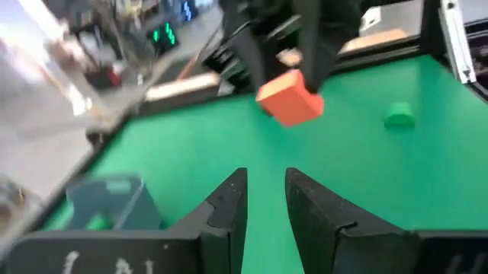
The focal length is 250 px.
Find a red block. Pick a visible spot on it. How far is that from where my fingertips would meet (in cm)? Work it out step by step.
Where the fingertips would meet: at (268, 182), depth: about 11.0 cm
Red block: at (290, 97), depth: about 15.6 cm
Forward = object depth - fingertip depth = 15.6 - 11.0 = 4.6 cm
Right of the fingertips: about 1.8 cm
Down from the fingertips: about -4.6 cm
Straight-line distance = sqrt(forward^2 + right^2 + down^2) = sqrt(4.6^2 + 1.8^2 + (-4.6)^2) = 6.7 cm
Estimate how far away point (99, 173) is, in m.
0.534
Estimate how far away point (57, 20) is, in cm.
340.5
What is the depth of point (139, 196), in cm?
30.3
